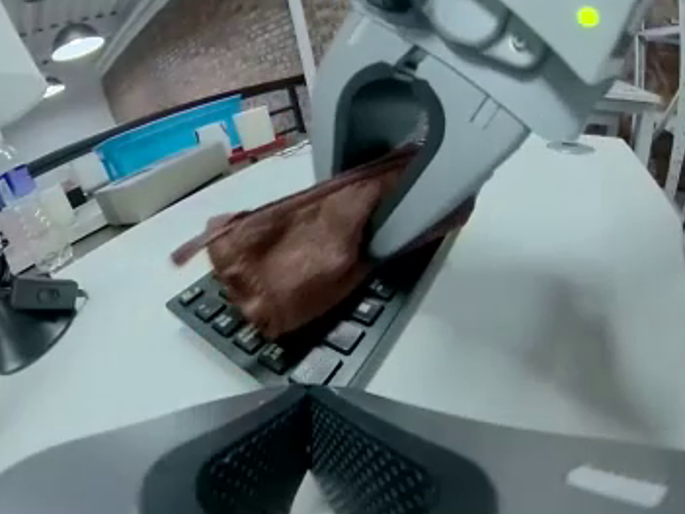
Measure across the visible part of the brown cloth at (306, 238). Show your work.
Real size ≈ 5.5 cm
Edge pixels: (291, 196), (332, 307)
Size in pixels = √((332 - 291)² + (307 - 196)²) = 118 px
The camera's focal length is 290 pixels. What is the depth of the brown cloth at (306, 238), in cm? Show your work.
Depth = focal length · real size / size in pixels = 290 · 5.5 / 118 = 13.5 cm
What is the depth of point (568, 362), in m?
0.101
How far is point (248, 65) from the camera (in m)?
2.626
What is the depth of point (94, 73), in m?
4.390
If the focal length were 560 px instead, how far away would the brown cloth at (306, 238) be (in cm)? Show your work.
Depth = focal length · real size / size in pixels = 560 · 5.5 / 118 = 26.1 cm
